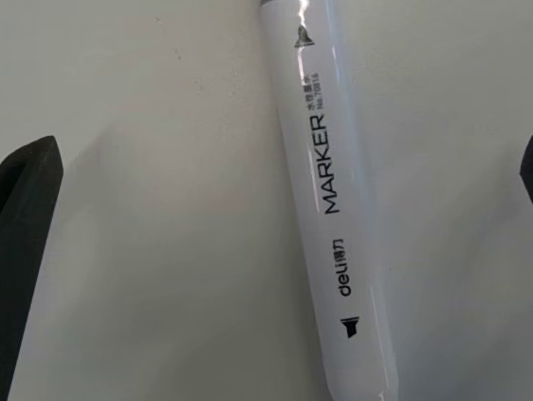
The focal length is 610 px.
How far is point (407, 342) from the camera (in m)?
0.140
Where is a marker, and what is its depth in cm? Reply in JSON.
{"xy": [309, 78], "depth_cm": 12.7}
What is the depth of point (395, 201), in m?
0.139
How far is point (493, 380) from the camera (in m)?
0.139
